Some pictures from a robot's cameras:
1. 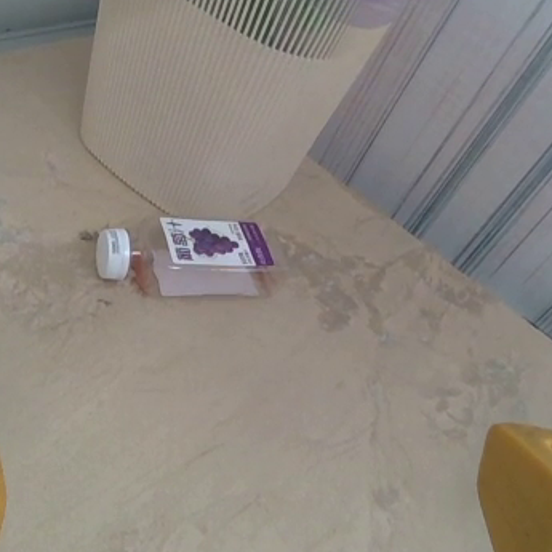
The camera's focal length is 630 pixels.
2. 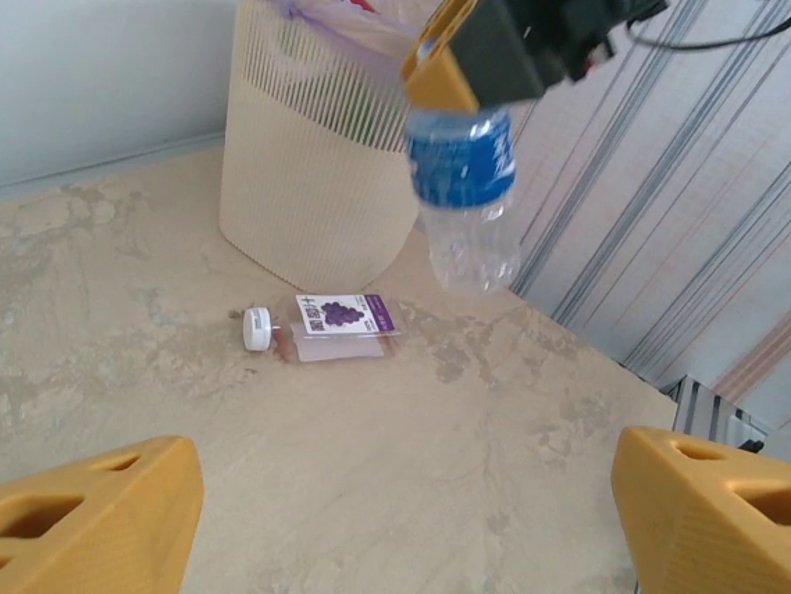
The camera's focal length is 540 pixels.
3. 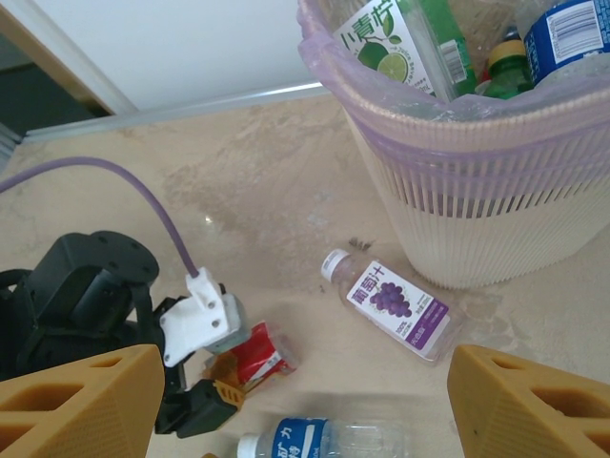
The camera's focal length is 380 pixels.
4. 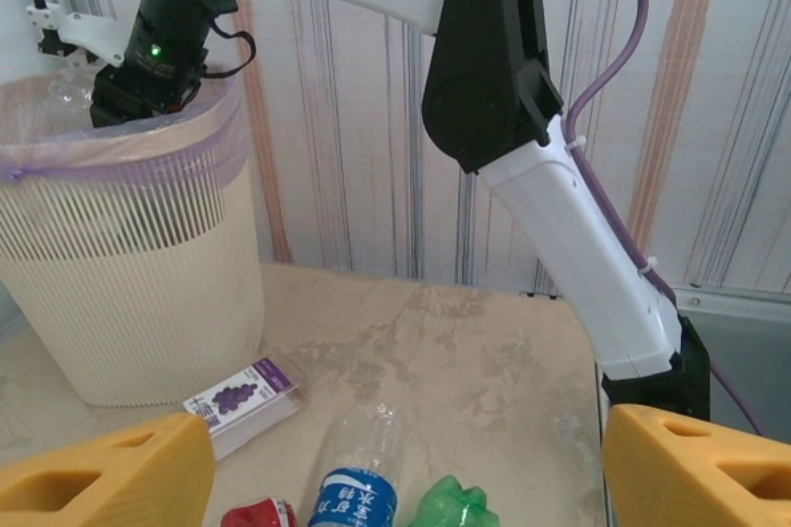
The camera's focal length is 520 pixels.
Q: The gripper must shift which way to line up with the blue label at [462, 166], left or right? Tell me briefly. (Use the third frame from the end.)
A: Looks like right.
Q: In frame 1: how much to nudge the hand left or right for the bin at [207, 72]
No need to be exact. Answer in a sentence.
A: I'd say 22mm to the left.
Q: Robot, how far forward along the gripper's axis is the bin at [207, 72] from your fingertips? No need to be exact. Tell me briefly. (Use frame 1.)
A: 408mm ahead.
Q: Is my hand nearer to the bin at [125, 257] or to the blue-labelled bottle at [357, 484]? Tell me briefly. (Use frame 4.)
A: closer: the blue-labelled bottle
